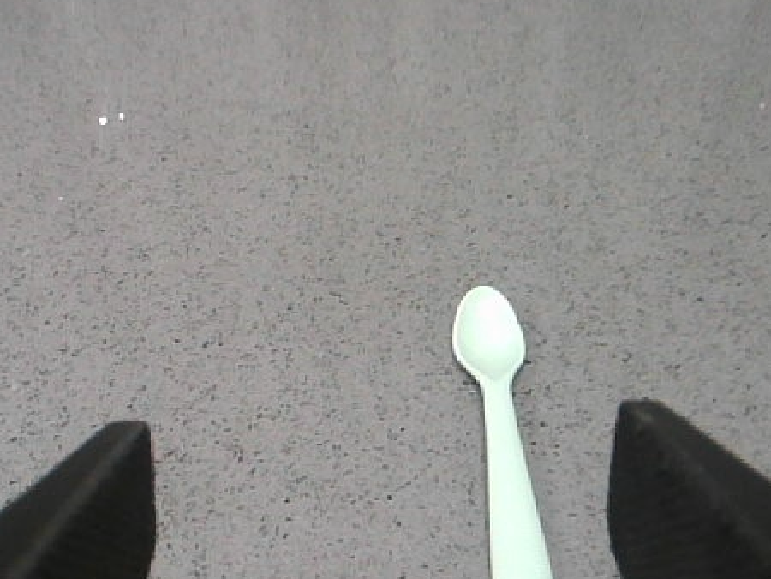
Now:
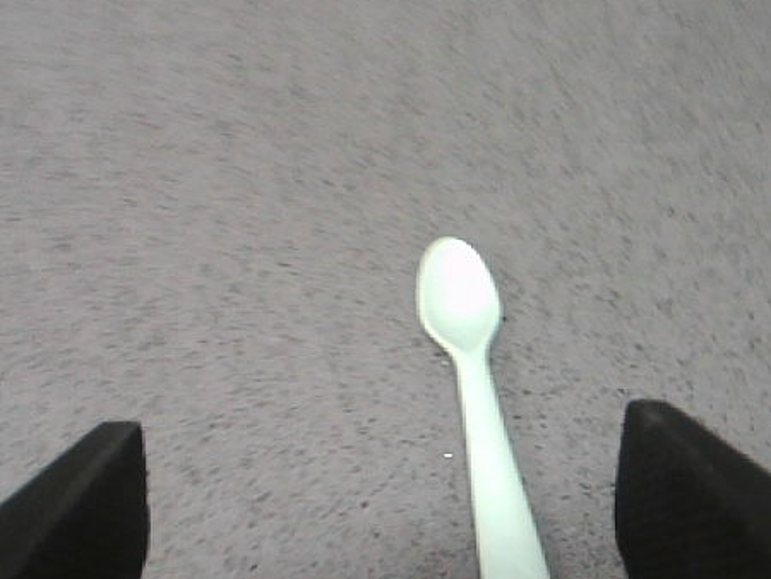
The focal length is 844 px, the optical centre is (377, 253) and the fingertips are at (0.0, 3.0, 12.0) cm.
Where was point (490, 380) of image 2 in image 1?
[512, 407]
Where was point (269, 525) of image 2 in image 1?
[303, 502]
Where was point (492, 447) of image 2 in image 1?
[509, 461]
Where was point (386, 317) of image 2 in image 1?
[422, 347]
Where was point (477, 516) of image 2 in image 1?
[491, 519]
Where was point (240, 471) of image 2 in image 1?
[281, 455]
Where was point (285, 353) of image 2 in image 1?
[330, 365]
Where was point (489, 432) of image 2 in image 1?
[507, 448]
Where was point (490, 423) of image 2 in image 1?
[509, 442]
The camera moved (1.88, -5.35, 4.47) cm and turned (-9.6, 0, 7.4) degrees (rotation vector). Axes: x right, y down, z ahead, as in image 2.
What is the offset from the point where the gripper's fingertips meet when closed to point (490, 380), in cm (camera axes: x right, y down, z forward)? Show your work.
Match in image 1: (512, 407)
Lens distortion: small
Corrected for the turn = (512, 407) rotated by (9.6, 0, -7.4) degrees = (519, 246)
Disparity in y = 246 - 380 = -134 px
Pixels from centre = 246 - 253 = -7 px
Depth = (focal length × move down - pixels from centre × move ahead) / disparity = (844 × (-5.35) - (-7) × 4.47) / (-134) = (-4515.4 - (-31.29)) / (-134) = -4484.11 / (-134) = 33.5 cm
Right of the camera = (x - centre x) × depth / focal length = (490 - 377) × 33.5 / 844 = 4.5 cm
Down from the camera = (y - centre y) × depth / focal length = (380 - 253) × 33.5 / 844 = 5.0 cm
Offset = (right, down, depth) - fingertips = (4.5, 5.0, 33.5) - (0.0, 3.0, 12.0) = (4.5, 2.0, 21.5) cm
Between the fingers? no
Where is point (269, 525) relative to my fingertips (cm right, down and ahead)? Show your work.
Match in image 1: (303, 502)
Lens distortion: small
Corrected for the turn = (303, 502) rotated by (9.6, 0, -7.4) degrees = (328, 362)
Disparity in y = 362 - 525 = -163 px
Pixels from centre = 362 - 253 = 109 px
Depth = (focal length × move down - pixels from centre × move ahead) / disparity = (844 × (-5.35) - 109 × 4.47) / (-163) = (-4515.4 - 487.23) / (-163) = -5002.63 / (-163) = 30.7 cm
Right of the camera = (x - centre x) × depth / focal length = (269 - 377) × 30.7 / 844 = -3.9 cm
Down from the camera = (y - centre y) × depth / focal length = (525 - 253) × 30.7 / 844 = 9.9 cm
Offset = (right, down, depth) - fingertips = (-3.9, 9.9, 30.7) - (0.0, 3.0, 12.0) = (-3.9, 6.9, 18.7) cm
Between the fingers? no
